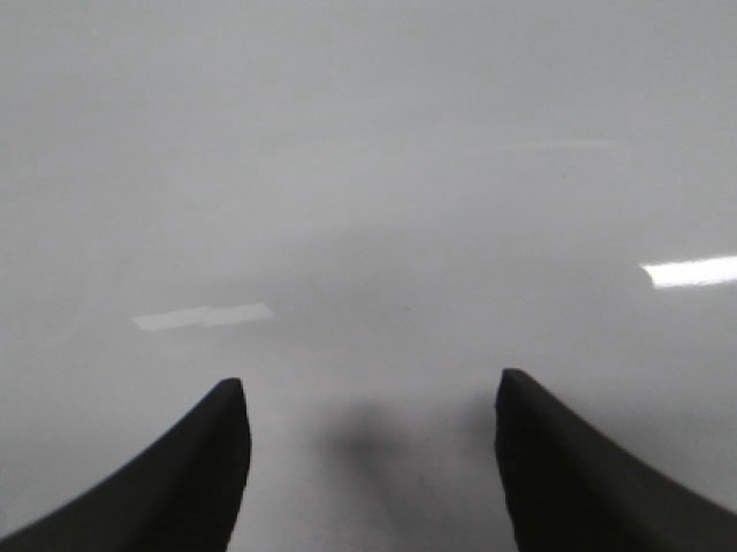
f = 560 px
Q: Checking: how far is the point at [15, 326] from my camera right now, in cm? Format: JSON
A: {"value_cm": 22.1}
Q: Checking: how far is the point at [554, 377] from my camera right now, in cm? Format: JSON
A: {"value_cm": 16.5}
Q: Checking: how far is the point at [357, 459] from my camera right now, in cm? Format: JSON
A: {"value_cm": 18.3}
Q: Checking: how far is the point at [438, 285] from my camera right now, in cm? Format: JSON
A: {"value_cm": 17.2}
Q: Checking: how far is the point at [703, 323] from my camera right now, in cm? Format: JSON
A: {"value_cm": 15.5}
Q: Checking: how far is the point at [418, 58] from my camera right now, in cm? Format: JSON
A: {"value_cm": 17.5}
